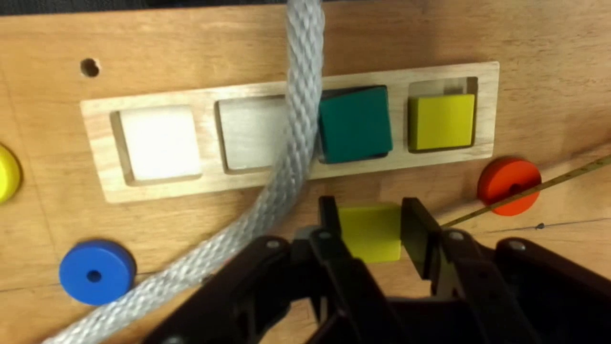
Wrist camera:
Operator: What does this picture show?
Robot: A black gripper holds a yellow block near a wooden tray of blocks, with a thick pale rope and coloured discs on a wooden surface.
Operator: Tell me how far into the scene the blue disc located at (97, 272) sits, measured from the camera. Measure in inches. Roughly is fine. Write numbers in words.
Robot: eight inches
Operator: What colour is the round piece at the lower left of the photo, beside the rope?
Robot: Blue
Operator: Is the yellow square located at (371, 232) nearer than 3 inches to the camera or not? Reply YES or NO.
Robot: NO
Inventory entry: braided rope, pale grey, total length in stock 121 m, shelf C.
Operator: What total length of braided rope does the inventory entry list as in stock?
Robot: 121 m
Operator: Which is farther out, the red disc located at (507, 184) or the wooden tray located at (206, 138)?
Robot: the red disc
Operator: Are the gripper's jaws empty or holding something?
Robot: The jaws are holding a block.
